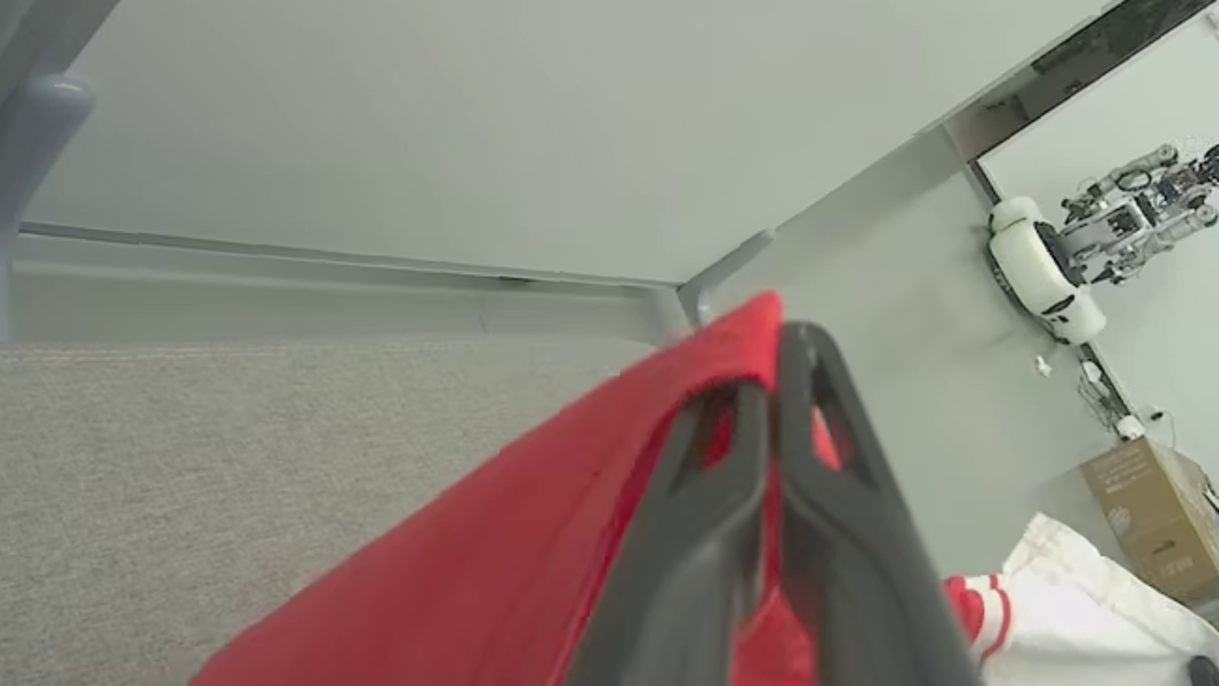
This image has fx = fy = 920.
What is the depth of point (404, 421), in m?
0.48
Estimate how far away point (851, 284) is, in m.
2.64
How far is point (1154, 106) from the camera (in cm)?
387.5
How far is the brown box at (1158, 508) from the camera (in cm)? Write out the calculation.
Real span ≈ 55.4 cm
Edge pixels: (1122, 444), (1209, 598)
Apparent span = √((1209 − 1122)² + (598 − 444)²) = 177 px
Distance = focal length × real span ÷ apparent span = 920 × 55.4 ÷ 177 = 288.0 cm
